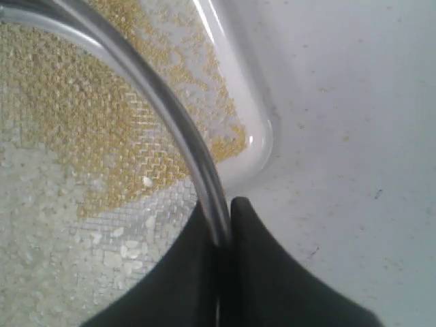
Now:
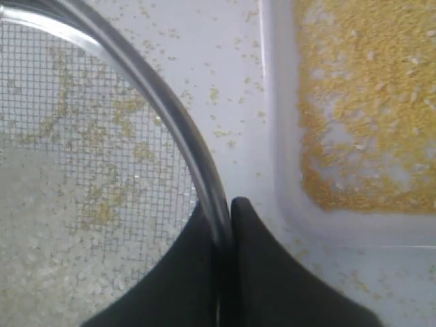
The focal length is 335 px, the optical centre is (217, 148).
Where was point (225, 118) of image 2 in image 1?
out of view
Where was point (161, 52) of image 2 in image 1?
out of view
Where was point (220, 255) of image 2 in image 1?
on the gripper
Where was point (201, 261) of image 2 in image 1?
on the gripper
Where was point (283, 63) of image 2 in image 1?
out of view
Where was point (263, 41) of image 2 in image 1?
out of view
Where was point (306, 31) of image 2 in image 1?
out of view
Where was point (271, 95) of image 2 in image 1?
out of view
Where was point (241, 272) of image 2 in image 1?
on the gripper
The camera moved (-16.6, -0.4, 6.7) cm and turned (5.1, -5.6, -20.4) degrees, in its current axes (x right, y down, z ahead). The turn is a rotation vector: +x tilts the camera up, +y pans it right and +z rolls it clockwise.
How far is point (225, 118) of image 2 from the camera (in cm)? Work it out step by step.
Same point in image 1: out of view, so can't triangulate
Depth ≈ 19.3 cm
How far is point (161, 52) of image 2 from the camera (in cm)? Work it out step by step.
Same point in image 1: out of view, so can't triangulate
Depth ≈ 19.9 cm
